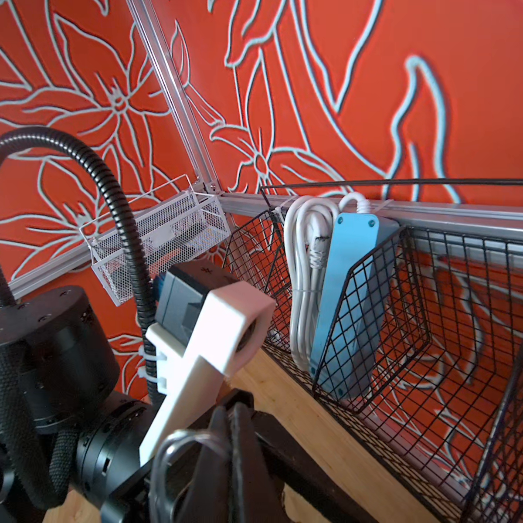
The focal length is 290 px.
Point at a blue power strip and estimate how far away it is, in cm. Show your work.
Position in the image: (361, 231)
Edge pixels: (337, 398), (369, 214)
Apparent size = sqrt((369 - 337)^2 + (398 - 214)^2) = 187 px
True size ≈ 15.8 cm
Distance from the camera = focal length * true size / apparent size = 290 * 15.8 / 187 = 24.5 cm
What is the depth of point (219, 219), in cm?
57.1
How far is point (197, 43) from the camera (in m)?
0.485
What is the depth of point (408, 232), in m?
0.261
